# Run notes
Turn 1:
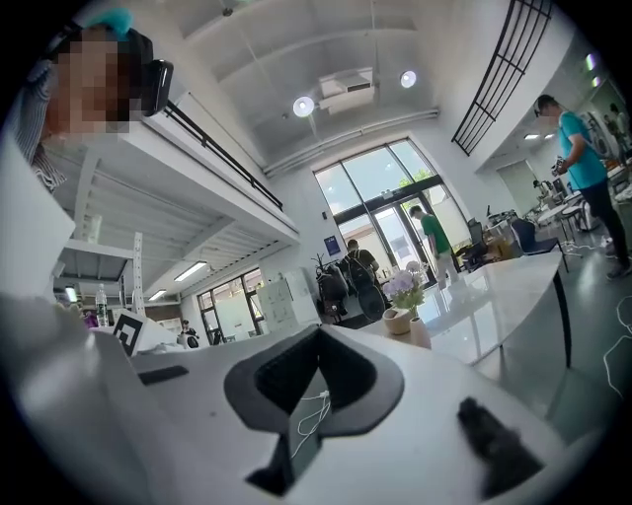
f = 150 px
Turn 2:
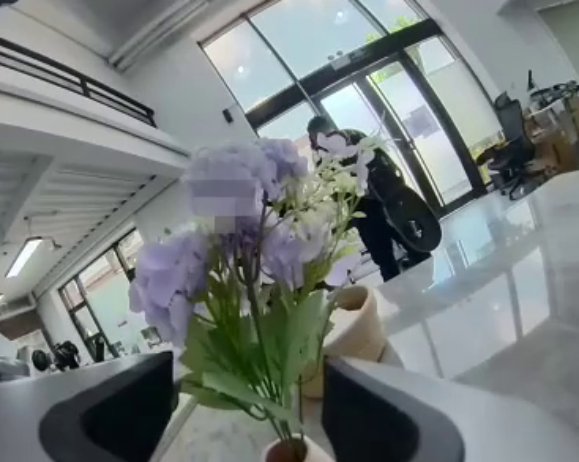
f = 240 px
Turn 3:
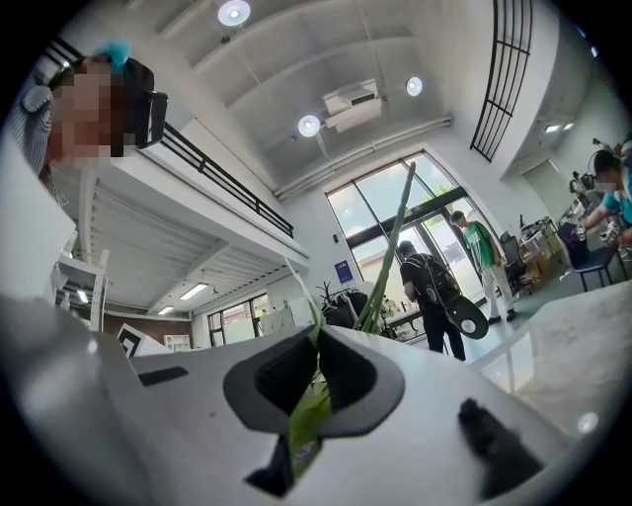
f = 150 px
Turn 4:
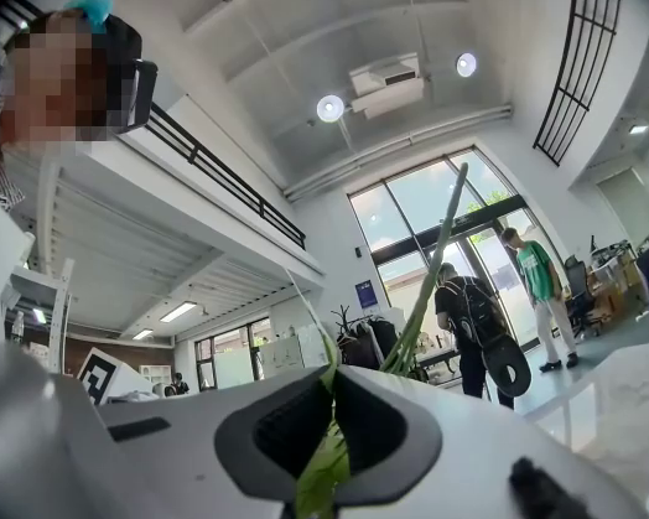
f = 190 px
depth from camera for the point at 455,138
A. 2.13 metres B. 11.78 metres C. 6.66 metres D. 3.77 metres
D
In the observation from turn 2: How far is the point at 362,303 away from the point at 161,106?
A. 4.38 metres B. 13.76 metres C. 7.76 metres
A
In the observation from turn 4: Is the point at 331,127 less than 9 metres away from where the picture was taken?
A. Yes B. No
A
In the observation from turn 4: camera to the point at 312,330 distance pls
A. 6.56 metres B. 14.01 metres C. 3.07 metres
C
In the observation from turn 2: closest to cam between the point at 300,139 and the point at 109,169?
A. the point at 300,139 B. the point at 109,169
B
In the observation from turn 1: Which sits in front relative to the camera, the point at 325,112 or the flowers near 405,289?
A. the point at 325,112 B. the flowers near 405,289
B
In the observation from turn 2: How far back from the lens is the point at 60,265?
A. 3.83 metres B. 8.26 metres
A
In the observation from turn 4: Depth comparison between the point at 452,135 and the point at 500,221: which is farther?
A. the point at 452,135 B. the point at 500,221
A
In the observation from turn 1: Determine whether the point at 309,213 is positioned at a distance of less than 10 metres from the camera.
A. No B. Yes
B
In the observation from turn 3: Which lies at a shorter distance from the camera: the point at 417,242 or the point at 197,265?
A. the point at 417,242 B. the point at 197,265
B
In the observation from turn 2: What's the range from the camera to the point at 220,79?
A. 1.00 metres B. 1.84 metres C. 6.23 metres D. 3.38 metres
D
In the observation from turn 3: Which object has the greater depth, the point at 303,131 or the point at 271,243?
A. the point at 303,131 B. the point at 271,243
A
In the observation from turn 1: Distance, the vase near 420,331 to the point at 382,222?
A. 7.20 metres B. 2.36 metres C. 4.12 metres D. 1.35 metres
C
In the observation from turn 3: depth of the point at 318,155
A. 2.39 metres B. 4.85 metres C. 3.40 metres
B
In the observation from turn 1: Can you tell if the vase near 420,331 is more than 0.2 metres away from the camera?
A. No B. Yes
B
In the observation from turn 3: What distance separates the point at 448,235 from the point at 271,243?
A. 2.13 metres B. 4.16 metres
B
